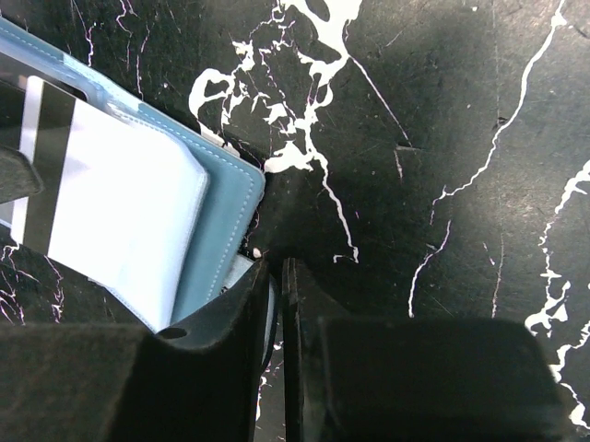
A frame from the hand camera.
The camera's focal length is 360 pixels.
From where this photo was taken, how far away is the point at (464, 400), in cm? 3.0 cm.
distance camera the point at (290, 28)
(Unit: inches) 4.5 in.
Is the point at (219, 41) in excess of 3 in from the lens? Yes.
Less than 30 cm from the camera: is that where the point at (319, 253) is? Yes.
